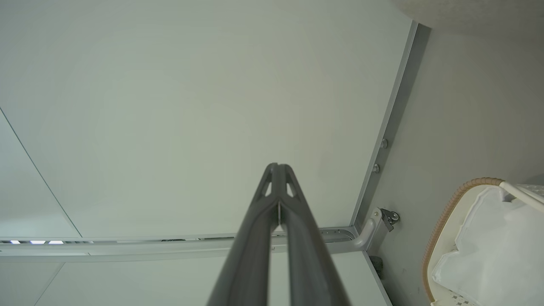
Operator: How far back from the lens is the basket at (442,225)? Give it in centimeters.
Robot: Roughly 38.4 cm.
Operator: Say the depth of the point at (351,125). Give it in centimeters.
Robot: Roughly 67.6 cm.
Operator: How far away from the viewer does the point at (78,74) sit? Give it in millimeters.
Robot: Looks like 515 mm.
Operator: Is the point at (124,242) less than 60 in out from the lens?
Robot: yes
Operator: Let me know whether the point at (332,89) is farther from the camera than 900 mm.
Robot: no
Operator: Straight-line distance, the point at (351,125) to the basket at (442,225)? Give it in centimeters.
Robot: I'd say 37.4 cm.
